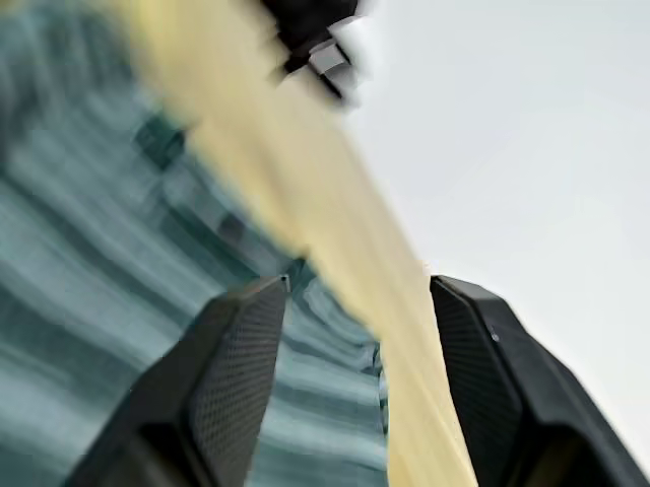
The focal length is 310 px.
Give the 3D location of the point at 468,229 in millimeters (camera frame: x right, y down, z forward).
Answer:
(308, -67, 683)

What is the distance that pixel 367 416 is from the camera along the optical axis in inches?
11.55

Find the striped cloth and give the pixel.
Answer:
(91,303)

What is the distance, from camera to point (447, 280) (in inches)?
3.61

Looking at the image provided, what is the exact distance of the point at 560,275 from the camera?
1.925ft

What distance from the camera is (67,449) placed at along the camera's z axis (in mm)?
132

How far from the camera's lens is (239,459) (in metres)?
0.067

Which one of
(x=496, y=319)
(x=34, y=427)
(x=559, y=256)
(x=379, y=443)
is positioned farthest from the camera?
(x=559, y=256)

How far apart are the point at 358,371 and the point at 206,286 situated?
18.2 cm

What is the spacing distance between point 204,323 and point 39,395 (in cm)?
12.6

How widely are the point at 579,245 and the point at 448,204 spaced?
0.253 metres

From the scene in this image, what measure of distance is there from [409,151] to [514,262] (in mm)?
329

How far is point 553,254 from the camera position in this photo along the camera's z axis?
598mm

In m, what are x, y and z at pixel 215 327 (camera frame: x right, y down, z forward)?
(-0.024, 0.014, 0.066)

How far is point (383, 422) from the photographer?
12.07 inches

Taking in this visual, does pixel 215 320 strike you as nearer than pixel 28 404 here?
Yes

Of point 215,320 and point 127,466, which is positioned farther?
point 215,320

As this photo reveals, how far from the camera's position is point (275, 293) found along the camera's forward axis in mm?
93
